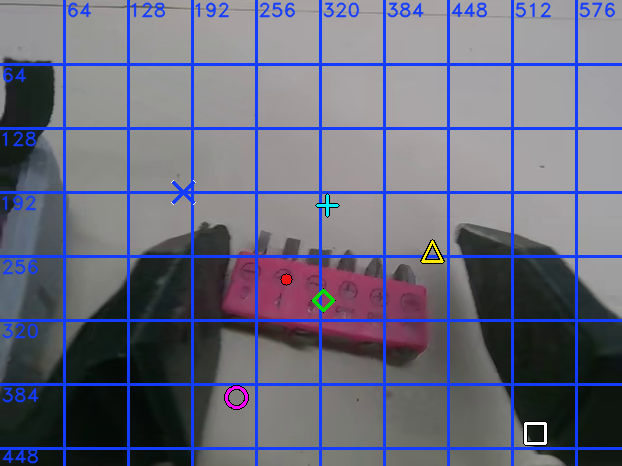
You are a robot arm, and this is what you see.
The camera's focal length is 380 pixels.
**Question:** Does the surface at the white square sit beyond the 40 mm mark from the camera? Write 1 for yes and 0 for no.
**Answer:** 1

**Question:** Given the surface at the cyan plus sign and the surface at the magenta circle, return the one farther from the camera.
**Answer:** the surface at the cyan plus sign

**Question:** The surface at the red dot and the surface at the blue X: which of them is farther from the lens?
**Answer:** the surface at the blue X

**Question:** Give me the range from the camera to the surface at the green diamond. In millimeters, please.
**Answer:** about 94 mm

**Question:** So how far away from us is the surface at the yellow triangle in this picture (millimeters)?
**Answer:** about 112 mm

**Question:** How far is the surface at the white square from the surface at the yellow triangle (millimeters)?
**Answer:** about 55 mm

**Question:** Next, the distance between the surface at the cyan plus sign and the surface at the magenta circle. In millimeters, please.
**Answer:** about 62 mm

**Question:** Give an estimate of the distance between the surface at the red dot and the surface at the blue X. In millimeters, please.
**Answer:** about 47 mm

